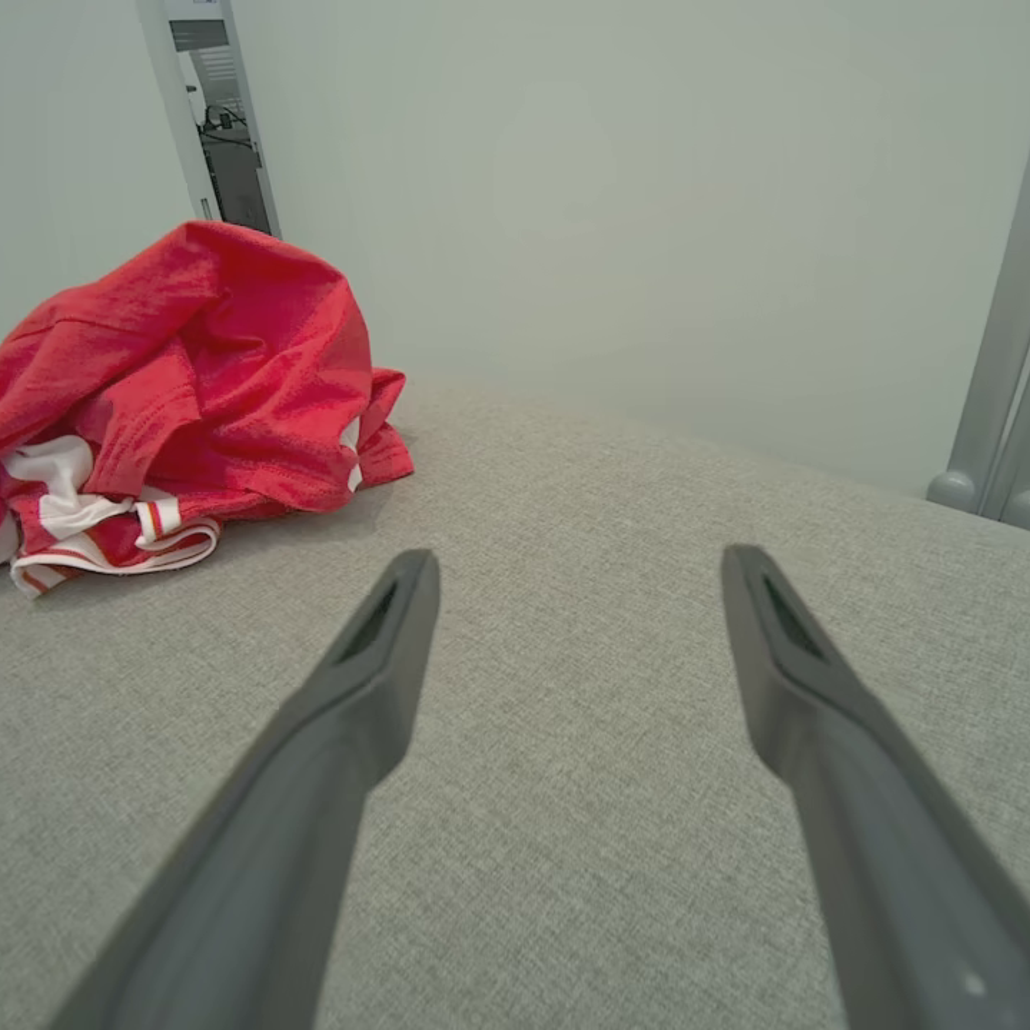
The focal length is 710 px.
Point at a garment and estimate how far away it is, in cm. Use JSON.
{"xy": [138, 394], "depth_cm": 31.5}
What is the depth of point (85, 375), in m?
0.311
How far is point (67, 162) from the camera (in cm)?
71.2
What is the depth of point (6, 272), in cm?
70.3
